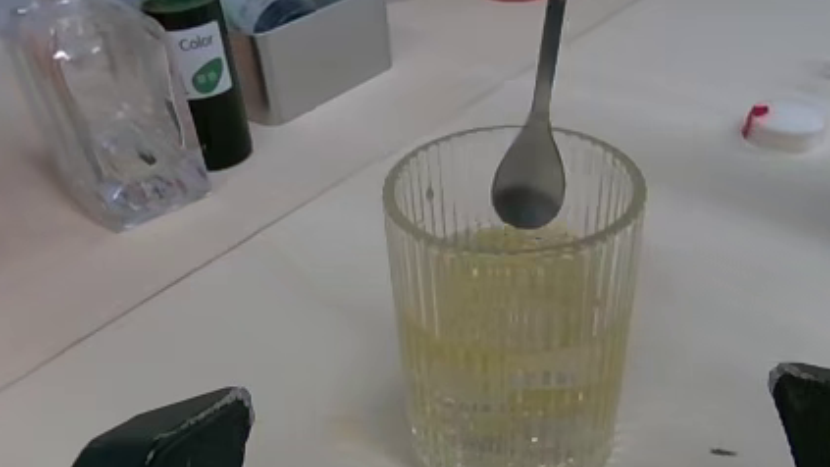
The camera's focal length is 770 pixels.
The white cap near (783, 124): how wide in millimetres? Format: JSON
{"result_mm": 39}

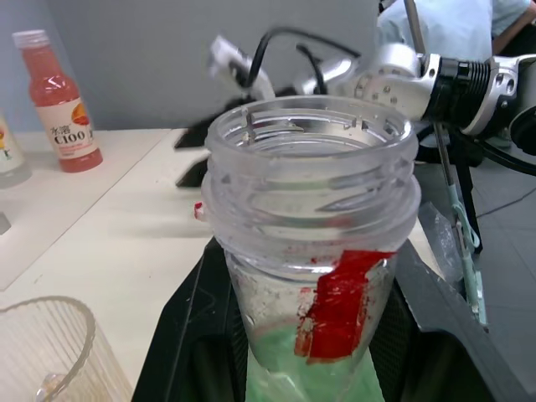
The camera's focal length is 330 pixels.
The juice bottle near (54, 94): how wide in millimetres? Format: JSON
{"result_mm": 63}

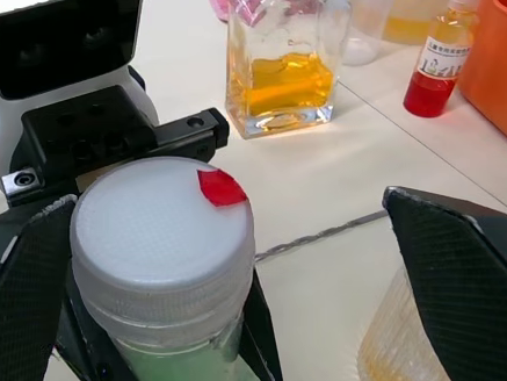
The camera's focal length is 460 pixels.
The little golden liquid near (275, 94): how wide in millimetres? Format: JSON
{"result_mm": 93}

